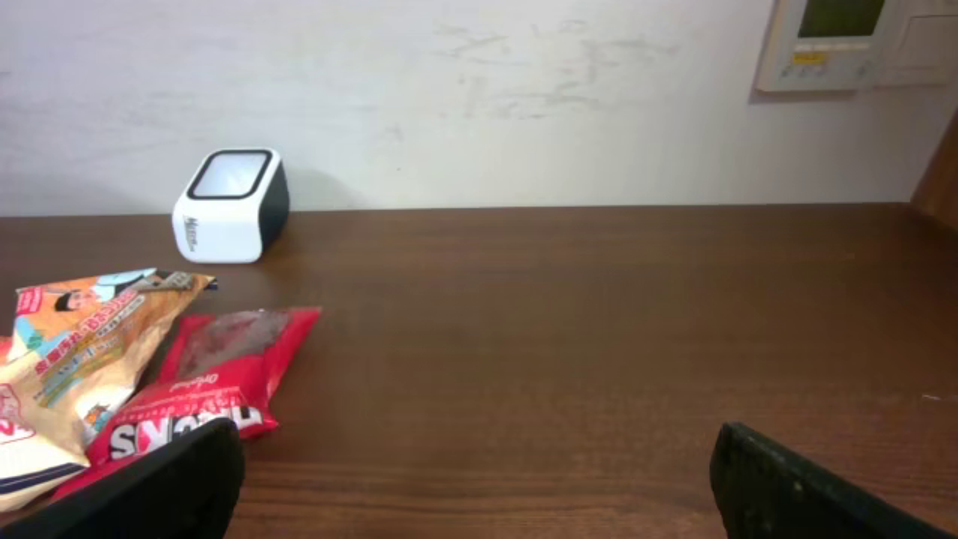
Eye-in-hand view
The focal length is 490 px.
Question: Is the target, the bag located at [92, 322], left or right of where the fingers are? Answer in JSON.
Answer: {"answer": "left"}

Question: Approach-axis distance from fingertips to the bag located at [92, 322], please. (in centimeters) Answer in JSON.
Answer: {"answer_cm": 19.1}

